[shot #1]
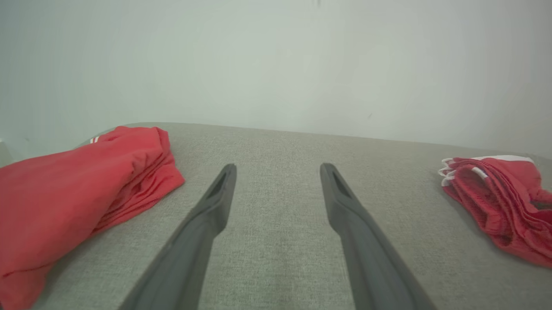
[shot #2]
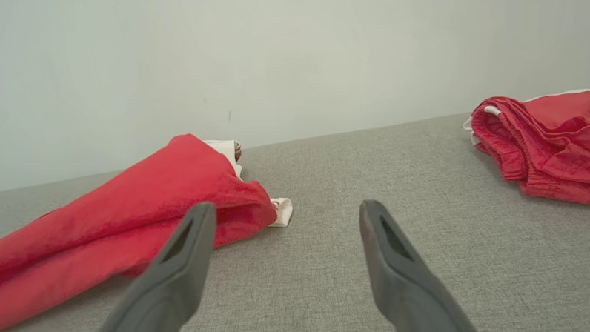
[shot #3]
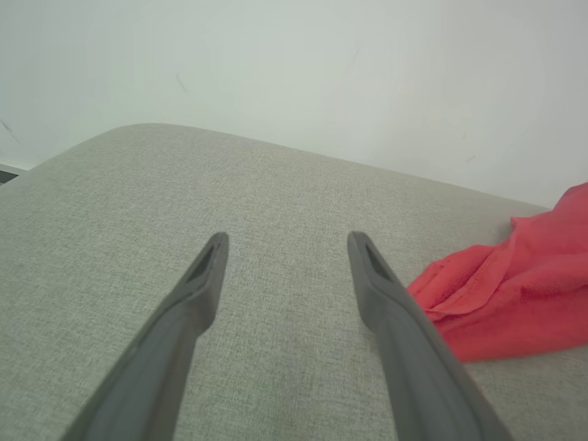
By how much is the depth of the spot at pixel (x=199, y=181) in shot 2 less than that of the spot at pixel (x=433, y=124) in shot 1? 31.6 centimetres.
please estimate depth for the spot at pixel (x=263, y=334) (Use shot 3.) 17.8 centimetres.
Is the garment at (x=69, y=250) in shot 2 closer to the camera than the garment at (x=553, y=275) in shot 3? No.
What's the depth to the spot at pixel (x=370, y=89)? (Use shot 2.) 57.7 centimetres.
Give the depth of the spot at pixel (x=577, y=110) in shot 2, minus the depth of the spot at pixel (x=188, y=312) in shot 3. 22.9 centimetres.
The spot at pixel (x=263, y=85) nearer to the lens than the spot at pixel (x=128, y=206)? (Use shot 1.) No.
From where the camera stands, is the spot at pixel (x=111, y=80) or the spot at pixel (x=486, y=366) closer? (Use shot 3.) The spot at pixel (x=486, y=366).
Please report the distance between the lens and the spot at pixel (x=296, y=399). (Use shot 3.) 15.6 centimetres.
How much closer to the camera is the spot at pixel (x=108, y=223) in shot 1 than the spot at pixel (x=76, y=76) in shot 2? 40.1 centimetres.
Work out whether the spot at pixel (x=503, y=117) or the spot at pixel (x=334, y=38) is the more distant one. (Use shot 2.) The spot at pixel (x=334, y=38).
